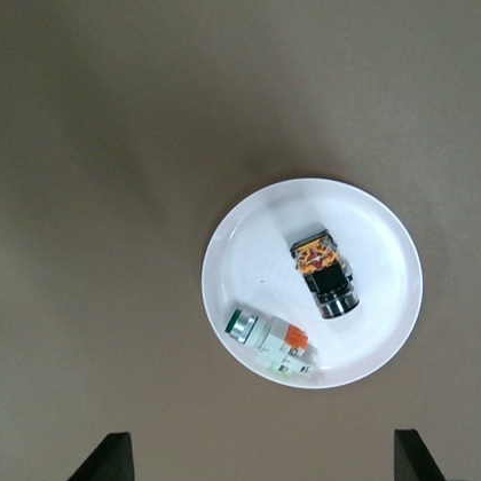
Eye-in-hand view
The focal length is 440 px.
For a straight-on approach to the plate at (250, 274), what lateral and vertical repositioning does the gripper need first?
[a] 0.9 in right, 1.4 in up [b] 0.9 in left, 1.4 in down [c] 0.9 in left, 1.4 in up [d] 0.9 in right, 1.4 in down
c
Quick one: depth of the plate at (250, 274)?
[a] 132.7 in [b] 15.2 in [c] 64.5 in [d] 31.3 in
b
